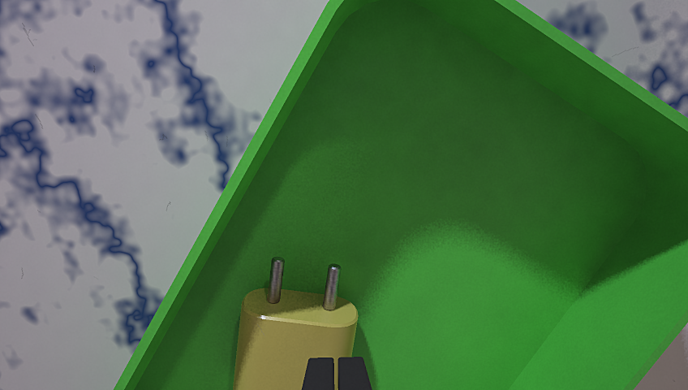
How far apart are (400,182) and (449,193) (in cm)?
1.8

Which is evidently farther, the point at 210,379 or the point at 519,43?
the point at 210,379

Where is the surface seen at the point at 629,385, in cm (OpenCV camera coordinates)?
(8.4, 5.6, 13.1)

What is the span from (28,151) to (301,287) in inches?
4.13

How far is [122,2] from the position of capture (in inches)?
5.71

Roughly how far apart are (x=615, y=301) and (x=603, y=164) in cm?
4.7

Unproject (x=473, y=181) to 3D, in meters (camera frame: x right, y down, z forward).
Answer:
(0.045, -0.005, 0.157)

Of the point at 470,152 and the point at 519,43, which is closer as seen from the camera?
the point at 519,43

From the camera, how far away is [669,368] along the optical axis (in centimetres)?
17.9

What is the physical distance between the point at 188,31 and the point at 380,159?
76 millimetres

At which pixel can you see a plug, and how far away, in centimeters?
(291, 332), 14.3 centimeters

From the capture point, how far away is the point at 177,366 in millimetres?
170

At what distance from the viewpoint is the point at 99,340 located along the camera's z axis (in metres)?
0.170

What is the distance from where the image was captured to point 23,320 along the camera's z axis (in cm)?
16.8

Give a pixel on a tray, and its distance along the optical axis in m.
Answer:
[448,209], 0.159 m

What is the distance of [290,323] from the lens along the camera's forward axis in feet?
0.467

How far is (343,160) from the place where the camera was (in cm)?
15.5

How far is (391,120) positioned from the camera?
152 mm

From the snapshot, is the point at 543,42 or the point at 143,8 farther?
the point at 143,8
